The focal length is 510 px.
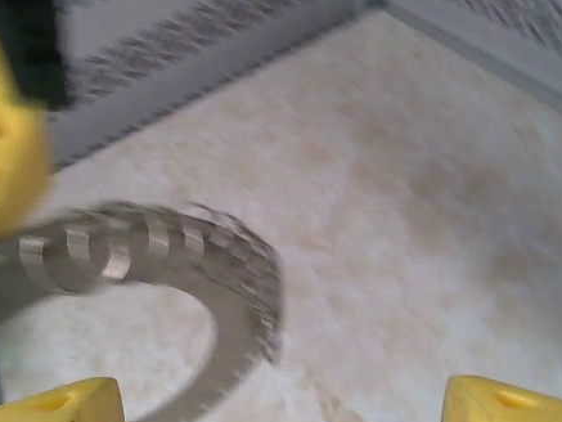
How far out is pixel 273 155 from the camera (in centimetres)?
66.7

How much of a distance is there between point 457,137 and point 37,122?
565 millimetres

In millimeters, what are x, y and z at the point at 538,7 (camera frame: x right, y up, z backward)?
(319, 253, -621)

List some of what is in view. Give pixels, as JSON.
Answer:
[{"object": "blurred keyring", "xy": [235, 282]}]

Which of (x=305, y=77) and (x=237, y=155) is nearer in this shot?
(x=237, y=155)

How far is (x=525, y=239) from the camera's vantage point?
1.676 ft

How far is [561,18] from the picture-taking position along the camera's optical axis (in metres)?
0.601

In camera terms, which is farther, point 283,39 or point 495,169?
point 283,39

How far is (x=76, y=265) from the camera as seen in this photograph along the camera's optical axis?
13.4cm

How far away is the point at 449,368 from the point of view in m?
0.444

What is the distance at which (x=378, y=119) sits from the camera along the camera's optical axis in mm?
672

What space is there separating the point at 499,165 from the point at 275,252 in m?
0.276

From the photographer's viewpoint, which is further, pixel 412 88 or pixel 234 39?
pixel 234 39

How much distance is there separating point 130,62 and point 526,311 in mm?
630

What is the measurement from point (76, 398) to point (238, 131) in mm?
648

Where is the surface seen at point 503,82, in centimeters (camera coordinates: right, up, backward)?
(29.5, 17.0, -66.7)

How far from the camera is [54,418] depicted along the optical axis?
74 mm

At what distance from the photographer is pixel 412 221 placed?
1.815 ft
